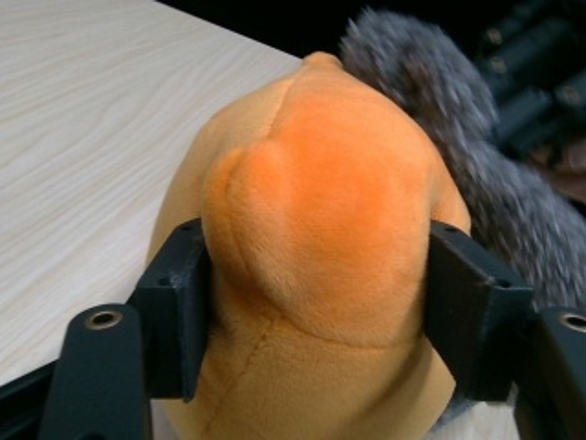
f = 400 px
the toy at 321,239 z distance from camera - 79 mm.
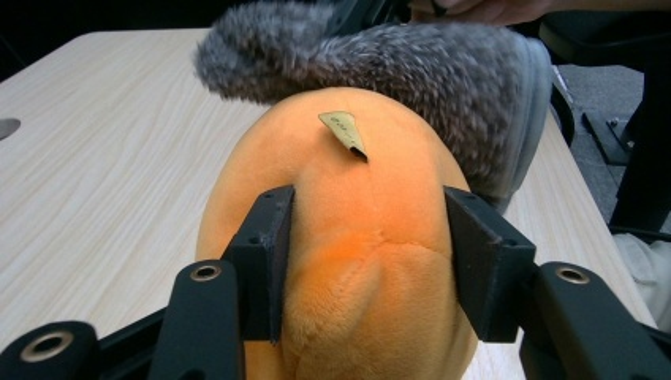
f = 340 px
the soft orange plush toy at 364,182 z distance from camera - 85 mm.
